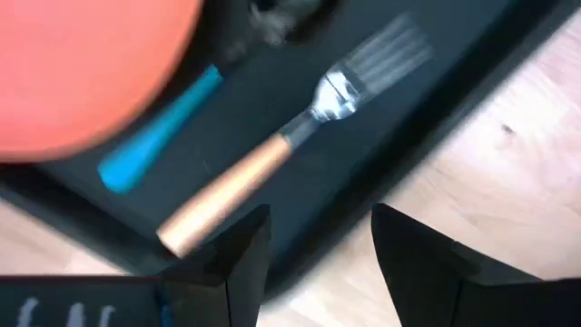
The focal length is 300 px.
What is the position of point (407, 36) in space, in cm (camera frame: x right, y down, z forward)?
(6.5, -7.2, 16.4)

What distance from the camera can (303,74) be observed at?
17.4 cm

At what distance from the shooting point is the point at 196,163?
0.198 m

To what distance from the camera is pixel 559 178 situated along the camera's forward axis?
18.9 centimetres

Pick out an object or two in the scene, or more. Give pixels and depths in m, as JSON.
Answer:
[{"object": "spoon", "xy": [159, 128], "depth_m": 0.189}]

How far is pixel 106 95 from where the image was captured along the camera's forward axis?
0.164 meters

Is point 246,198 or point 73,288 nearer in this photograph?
point 73,288

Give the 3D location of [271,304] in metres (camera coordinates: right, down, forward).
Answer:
(-0.014, 0.103, 0.217)

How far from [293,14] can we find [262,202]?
0.392ft

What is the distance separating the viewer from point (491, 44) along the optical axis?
0.158 metres

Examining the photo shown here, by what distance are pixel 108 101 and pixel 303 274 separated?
160mm

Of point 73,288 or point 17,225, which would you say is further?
point 17,225

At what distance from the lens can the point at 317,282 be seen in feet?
0.755

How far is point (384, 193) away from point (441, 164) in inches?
1.81

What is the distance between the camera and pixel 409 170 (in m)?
0.173

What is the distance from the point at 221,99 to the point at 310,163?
7.0cm

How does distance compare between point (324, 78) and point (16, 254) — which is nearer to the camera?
point (324, 78)

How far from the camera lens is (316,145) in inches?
7.46
